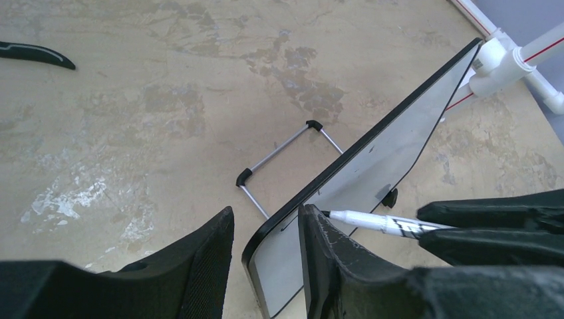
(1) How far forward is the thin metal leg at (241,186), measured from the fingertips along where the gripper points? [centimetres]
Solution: 13.6 centimetres
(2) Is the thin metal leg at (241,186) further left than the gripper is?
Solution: Yep
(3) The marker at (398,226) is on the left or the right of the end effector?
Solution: Right
